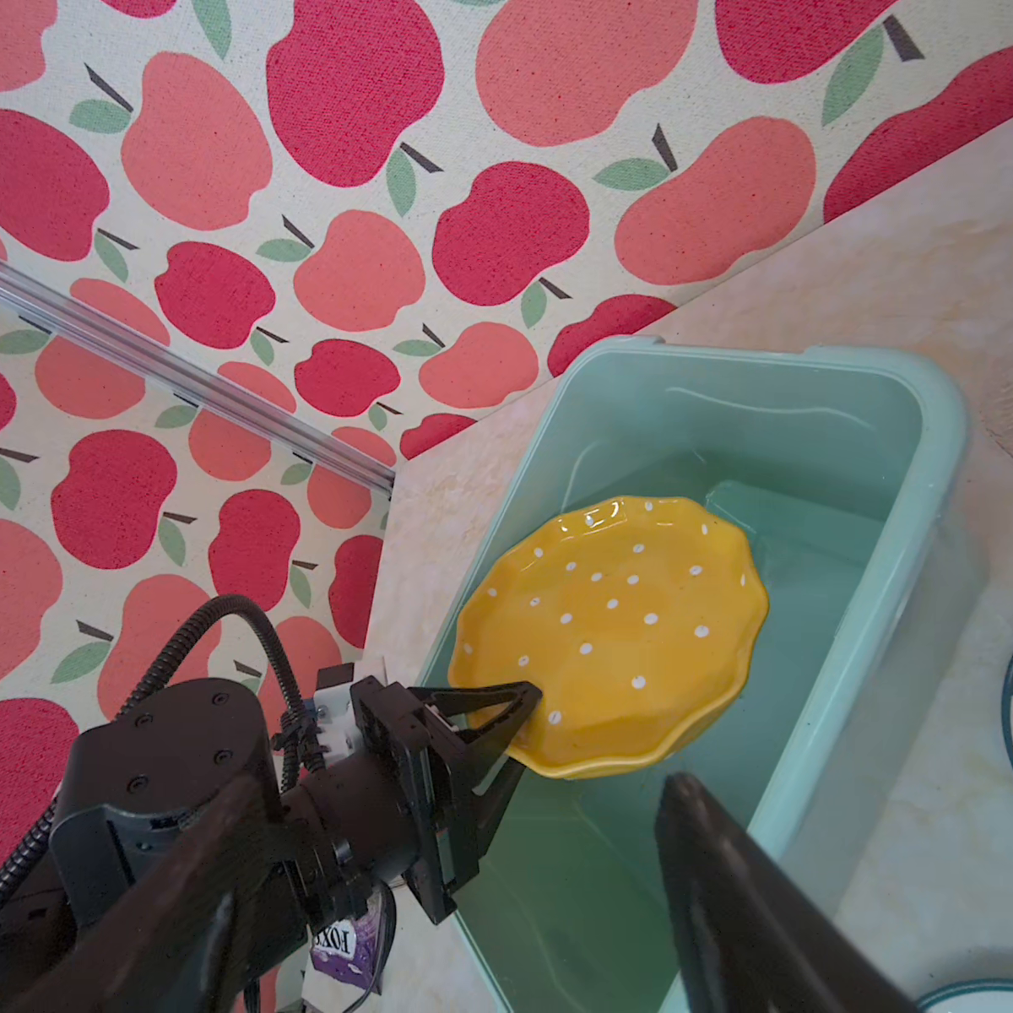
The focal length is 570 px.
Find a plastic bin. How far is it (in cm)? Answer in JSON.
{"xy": [938, 457], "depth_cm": 22.8}
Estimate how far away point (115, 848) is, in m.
0.193
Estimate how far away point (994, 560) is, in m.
0.354
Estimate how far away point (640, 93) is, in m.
0.486
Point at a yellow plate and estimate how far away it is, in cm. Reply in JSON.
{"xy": [613, 631], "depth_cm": 35.5}
